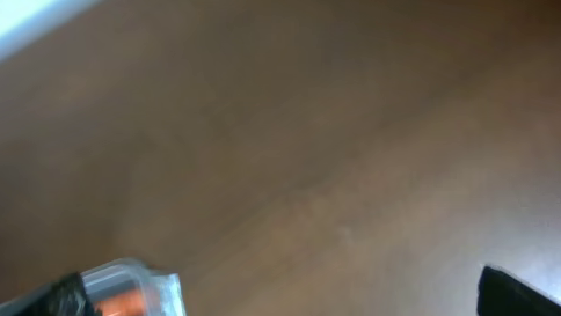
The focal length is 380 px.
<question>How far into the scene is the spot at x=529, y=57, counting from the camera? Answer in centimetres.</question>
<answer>approx. 42.5 cm</answer>
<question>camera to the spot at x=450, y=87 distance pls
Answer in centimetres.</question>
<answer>approx. 42.5 cm</answer>
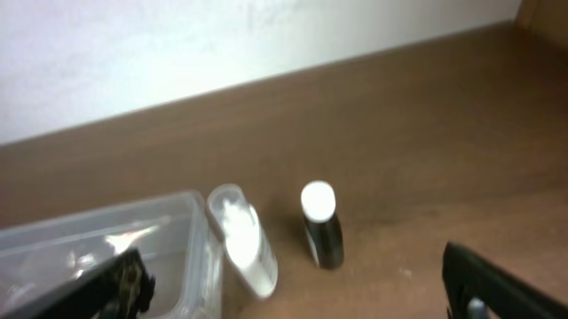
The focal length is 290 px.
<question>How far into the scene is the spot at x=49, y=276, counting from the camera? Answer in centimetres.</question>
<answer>approx. 38.2 cm</answer>
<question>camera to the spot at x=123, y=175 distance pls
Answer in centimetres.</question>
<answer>approx. 50.8 cm</answer>
